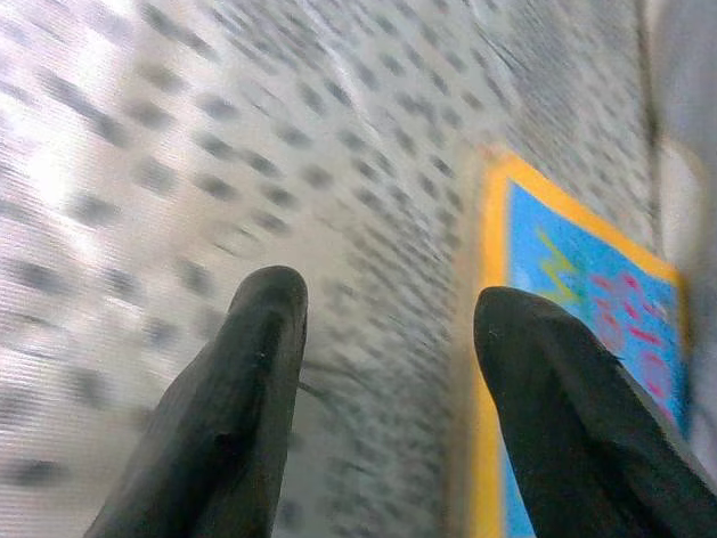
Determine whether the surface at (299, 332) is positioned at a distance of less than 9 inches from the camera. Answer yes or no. Yes.
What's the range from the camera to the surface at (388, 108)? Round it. 6 inches.
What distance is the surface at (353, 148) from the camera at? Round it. 5 inches.
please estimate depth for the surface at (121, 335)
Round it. 4 inches.
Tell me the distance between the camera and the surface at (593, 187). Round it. 8 inches.
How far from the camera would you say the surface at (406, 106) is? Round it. 6 inches.
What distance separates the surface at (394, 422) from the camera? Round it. 5 inches.
